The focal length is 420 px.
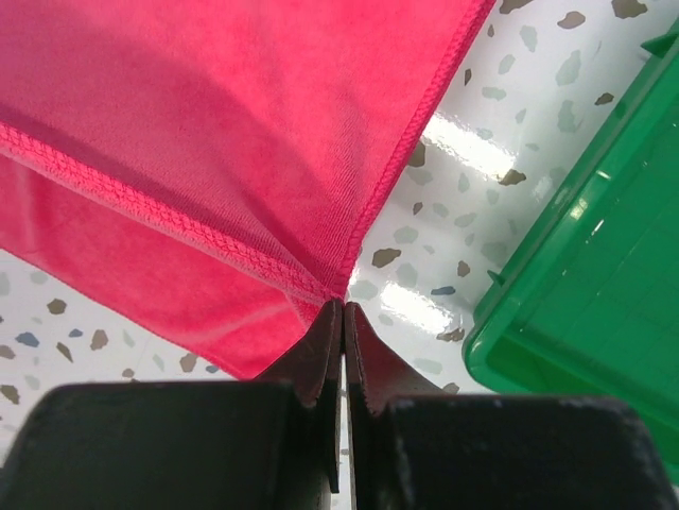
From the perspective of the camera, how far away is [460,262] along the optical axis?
277mm

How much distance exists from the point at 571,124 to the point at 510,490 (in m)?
0.268

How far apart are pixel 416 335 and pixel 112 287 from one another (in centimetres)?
22.2

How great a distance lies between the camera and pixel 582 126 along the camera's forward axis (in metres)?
0.247

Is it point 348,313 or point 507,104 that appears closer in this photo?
point 348,313

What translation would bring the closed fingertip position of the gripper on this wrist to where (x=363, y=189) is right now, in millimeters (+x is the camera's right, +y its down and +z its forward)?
(9, -52, 50)

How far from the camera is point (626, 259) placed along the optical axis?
0.872 feet

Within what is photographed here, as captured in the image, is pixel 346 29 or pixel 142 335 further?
pixel 142 335

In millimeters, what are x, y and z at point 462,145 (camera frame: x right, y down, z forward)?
(70, -71, 256)

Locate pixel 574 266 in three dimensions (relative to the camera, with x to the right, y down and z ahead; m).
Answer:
(0.148, 0.003, 0.270)

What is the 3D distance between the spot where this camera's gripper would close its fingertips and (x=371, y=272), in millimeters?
136

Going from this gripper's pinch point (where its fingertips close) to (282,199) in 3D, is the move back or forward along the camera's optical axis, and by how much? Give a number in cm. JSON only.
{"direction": "forward", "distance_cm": 4.5}

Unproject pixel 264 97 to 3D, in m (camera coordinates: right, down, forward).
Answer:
(-0.044, -0.087, 0.221)

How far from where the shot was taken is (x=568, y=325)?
28.2cm

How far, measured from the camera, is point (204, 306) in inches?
11.75

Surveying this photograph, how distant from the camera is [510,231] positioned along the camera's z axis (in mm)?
268

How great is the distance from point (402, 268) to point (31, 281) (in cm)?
27.5

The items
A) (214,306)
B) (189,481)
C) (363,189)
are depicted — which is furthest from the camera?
(214,306)

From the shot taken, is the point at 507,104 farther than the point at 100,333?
No

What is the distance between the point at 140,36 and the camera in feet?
0.722

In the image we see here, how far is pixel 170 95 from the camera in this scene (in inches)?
8.29

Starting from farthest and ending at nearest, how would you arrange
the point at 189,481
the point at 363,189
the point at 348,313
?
the point at 363,189 → the point at 348,313 → the point at 189,481

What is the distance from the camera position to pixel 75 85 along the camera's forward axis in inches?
7.83

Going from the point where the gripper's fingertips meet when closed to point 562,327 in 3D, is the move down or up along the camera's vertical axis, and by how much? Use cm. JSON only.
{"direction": "down", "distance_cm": 2.7}

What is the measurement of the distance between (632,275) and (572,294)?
39 mm

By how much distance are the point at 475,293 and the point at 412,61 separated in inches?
5.96

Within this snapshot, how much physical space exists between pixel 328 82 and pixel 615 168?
149mm
